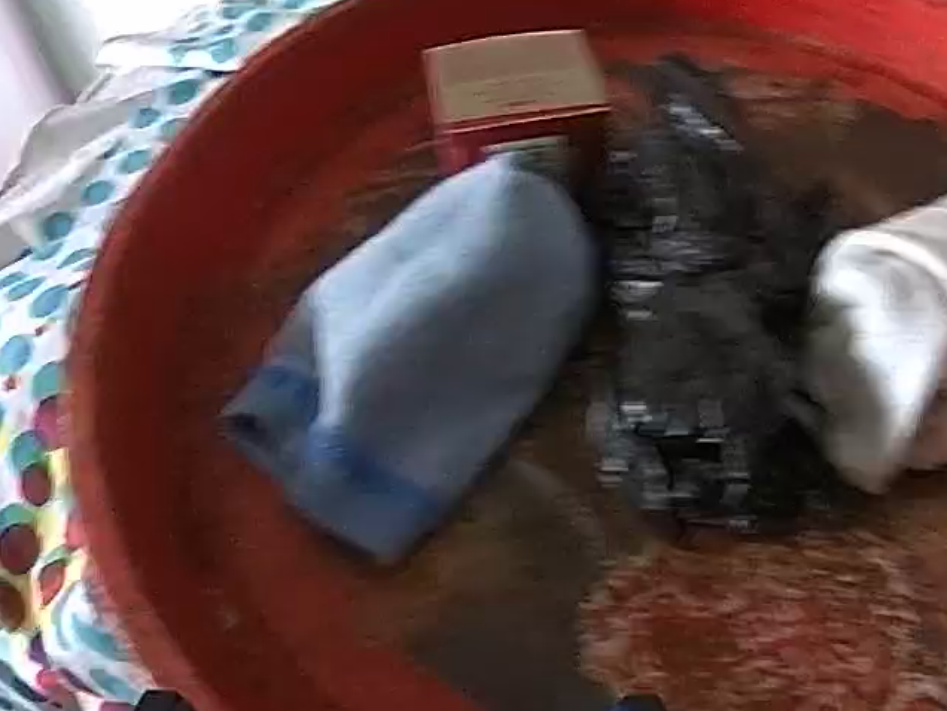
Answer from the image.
| the light blue cloth distance from lens | 8.1 inches |
| the light blue cloth aperture needed | 2.3 inches |
| longest extent of the light blue cloth | 3.8 inches |
